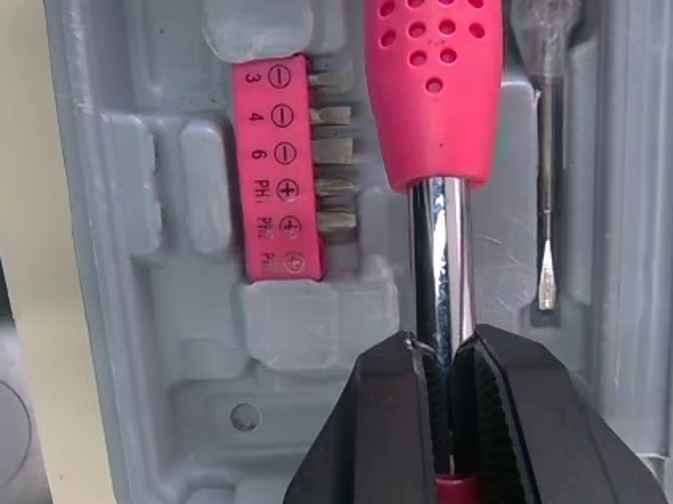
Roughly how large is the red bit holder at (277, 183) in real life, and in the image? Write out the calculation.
Real size ~ 4.6 cm
Opposite edges: (267, 62), (286, 278)
Size in pixels = sqrt((286 - 267)**2 + (278 - 62)**2) = 217 px
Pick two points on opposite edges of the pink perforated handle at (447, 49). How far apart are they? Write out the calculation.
Real size ~ 2.1 cm
Opposite edges: (365, 51), (501, 49)
Size in pixels = sqrt((501 - 365)**2 + (51 - 49)**2) = 136 px
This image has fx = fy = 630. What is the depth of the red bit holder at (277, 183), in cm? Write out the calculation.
Distance = focal length * real size / size in pixels = 630 * 4.6 / 217 = 13.4 cm
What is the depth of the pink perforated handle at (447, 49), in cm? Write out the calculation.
Distance = focal length * real size / size in pixels = 630 * 2.1 / 136 = 9.7 cm
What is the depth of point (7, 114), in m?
0.149
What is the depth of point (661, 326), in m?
0.140
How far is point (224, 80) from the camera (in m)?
0.137
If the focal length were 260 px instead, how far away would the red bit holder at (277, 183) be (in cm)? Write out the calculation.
Distance = focal length * real size / size in pixels = 260 * 4.6 / 217 = 5.5 cm
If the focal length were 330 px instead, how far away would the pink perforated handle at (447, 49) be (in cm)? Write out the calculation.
Distance = focal length * real size / size in pixels = 330 * 2.1 / 136 = 5.1 cm
